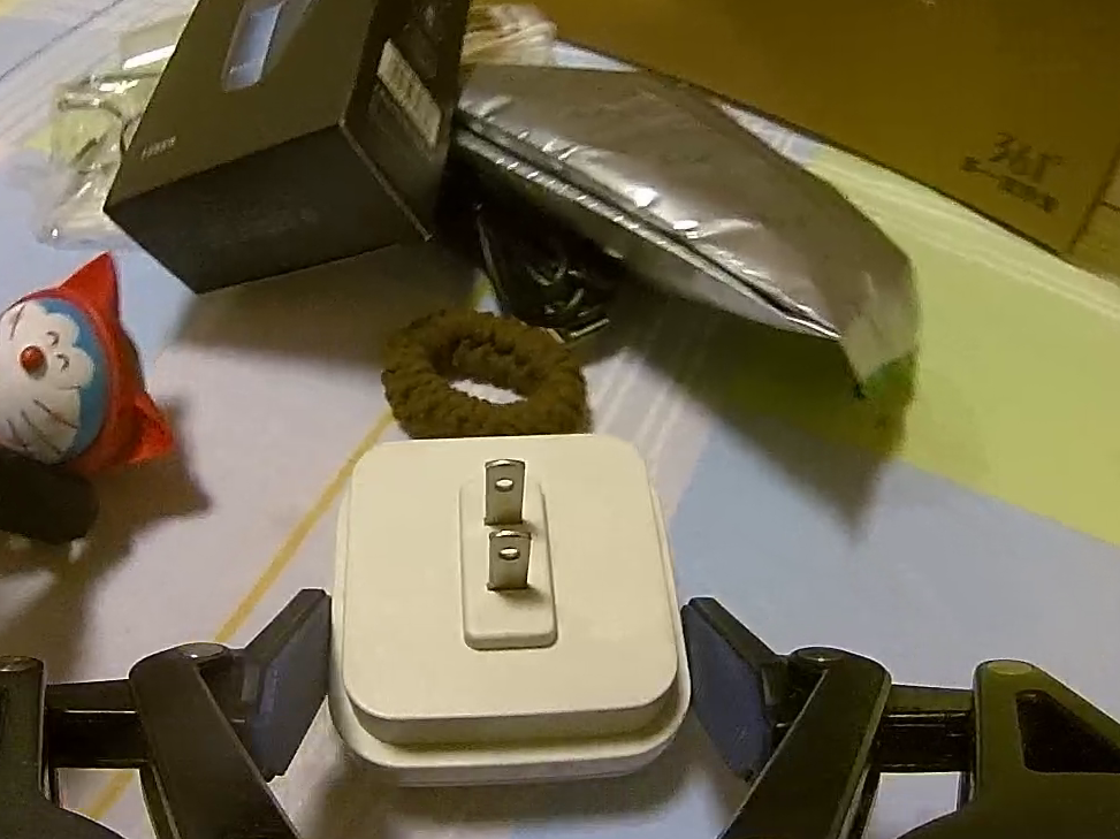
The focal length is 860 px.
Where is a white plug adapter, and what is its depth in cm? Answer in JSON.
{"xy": [507, 631], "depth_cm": 11.9}
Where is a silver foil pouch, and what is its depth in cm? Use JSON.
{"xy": [640, 164], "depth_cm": 20.5}
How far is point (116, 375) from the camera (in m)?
0.181
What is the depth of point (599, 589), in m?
0.126
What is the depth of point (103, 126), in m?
0.274
